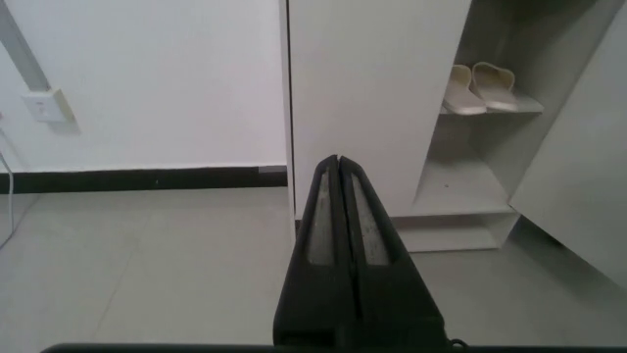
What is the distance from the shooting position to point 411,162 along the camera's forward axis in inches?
24.41

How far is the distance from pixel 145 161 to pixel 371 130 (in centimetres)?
67.5

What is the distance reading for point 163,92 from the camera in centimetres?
79.1

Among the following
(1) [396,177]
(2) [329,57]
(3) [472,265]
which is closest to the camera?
(2) [329,57]

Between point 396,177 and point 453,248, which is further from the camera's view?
point 453,248

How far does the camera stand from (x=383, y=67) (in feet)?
1.602

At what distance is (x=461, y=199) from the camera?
75.7cm

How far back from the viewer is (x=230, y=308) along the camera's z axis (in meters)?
0.711

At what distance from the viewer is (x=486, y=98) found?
63.0cm

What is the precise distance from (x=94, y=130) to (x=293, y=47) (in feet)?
2.217

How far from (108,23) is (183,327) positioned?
668 mm

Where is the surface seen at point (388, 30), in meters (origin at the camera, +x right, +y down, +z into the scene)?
(0.108, -0.211, 0.455)

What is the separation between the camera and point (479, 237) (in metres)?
0.839

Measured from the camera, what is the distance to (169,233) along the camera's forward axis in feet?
2.807

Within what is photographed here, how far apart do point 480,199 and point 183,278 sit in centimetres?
72.5

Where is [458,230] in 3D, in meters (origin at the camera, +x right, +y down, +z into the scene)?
(0.386, 0.134, 0.850)

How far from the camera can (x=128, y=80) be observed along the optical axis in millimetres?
767

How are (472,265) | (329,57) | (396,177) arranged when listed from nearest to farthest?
(329,57) → (396,177) → (472,265)

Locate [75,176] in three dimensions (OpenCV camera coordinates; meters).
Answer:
(-0.683, -0.009, 0.928)

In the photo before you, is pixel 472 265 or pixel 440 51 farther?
pixel 472 265

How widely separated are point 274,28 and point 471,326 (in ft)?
2.559

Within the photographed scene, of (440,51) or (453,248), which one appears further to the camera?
(453,248)

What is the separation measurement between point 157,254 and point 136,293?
0.352ft
